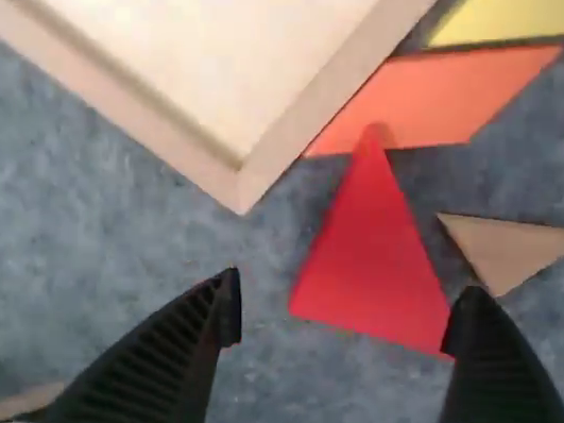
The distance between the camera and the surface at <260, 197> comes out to 14.2cm.
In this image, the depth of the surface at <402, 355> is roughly 17.4cm.
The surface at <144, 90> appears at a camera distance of 13.4cm.
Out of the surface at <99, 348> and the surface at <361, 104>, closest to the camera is the surface at <361, 104>.
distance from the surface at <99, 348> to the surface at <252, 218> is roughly 7.5cm
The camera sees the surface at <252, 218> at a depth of 15.2cm.
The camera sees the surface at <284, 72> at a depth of 13.3cm.
